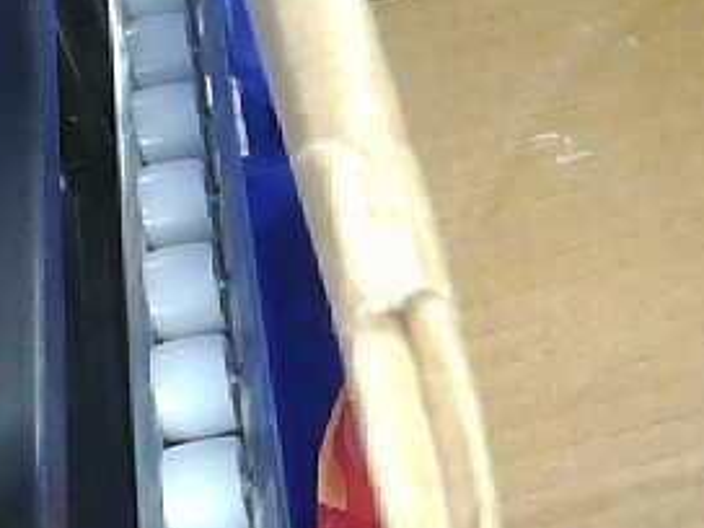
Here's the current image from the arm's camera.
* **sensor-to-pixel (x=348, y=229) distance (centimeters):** 9.6
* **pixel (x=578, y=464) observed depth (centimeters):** 29.2
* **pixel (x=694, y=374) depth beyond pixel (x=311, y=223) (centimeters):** 19.7
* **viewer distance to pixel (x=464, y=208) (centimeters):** 32.3
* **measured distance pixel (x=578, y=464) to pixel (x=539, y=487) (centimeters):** 1.1
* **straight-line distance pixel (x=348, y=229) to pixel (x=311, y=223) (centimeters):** 0.5
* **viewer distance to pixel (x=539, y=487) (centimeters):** 29.3
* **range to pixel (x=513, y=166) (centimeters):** 32.2
